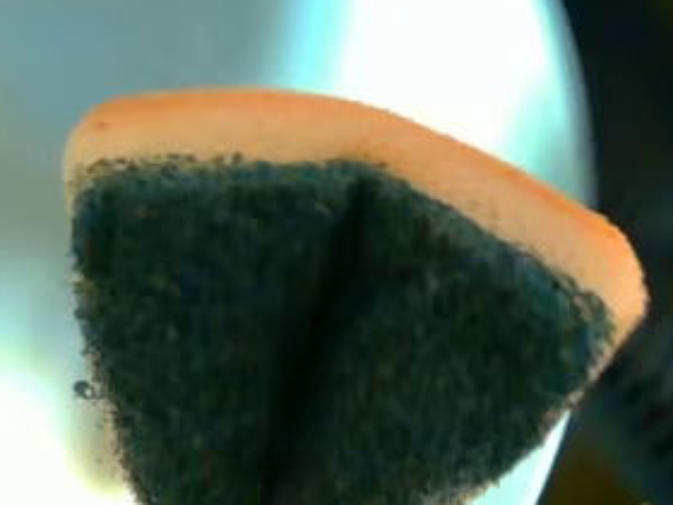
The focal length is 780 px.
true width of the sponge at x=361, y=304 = 4.9 cm
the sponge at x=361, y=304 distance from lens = 6.8 cm
